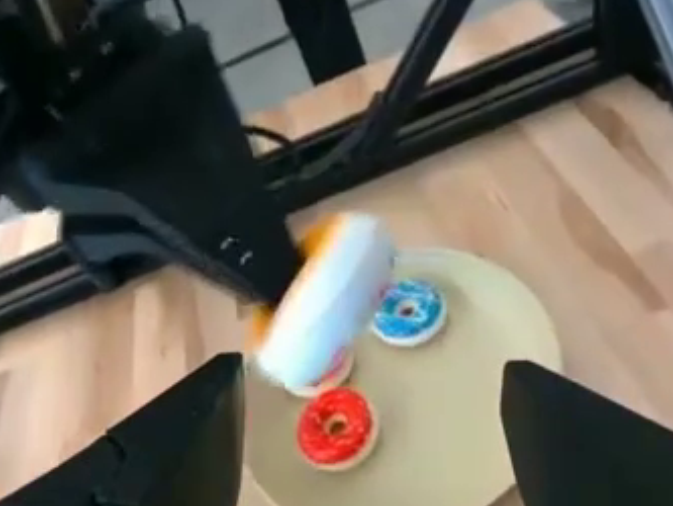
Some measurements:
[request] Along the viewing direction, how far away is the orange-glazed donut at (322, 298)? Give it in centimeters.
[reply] About 17.0 centimetres from the camera.
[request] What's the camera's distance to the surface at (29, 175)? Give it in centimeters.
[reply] About 16.4 centimetres.
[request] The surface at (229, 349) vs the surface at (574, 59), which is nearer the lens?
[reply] I'd say the surface at (229, 349).
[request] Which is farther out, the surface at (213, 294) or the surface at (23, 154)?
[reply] The surface at (213, 294) is deeper.
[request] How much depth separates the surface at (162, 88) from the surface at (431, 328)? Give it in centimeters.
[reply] Around 24.6 centimetres, I think.
